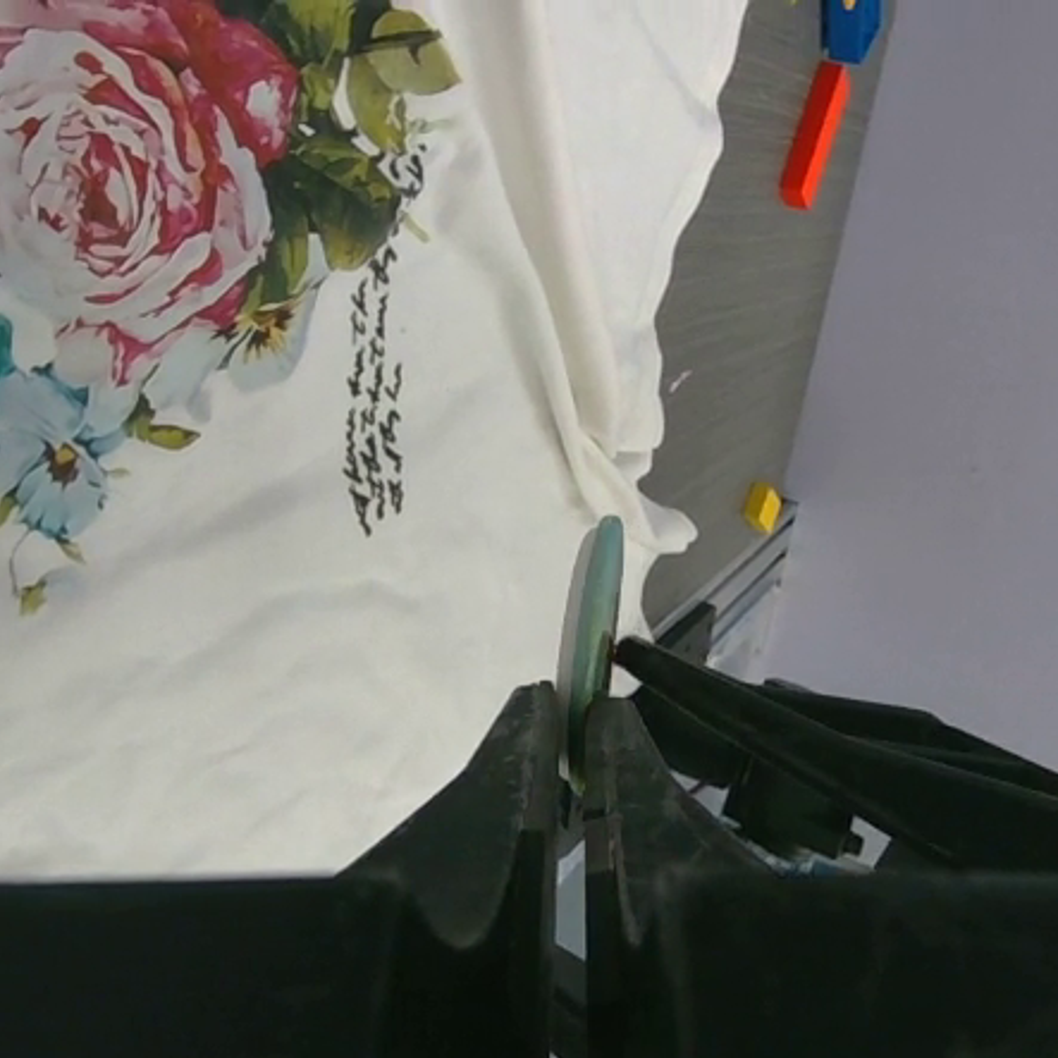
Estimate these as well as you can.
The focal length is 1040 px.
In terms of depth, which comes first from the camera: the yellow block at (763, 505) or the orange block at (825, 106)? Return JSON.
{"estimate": "orange block"}

